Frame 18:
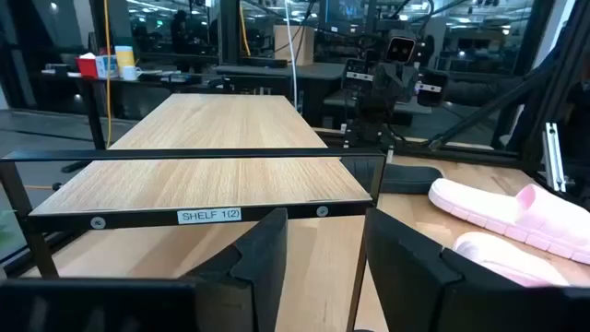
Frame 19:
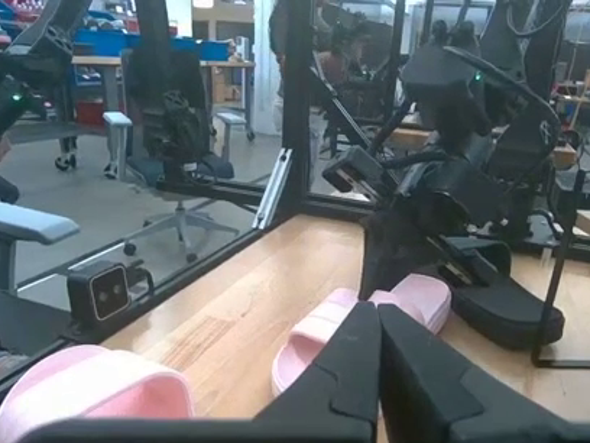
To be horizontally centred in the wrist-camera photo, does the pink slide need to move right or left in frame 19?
right
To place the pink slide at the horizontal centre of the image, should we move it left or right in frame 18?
left
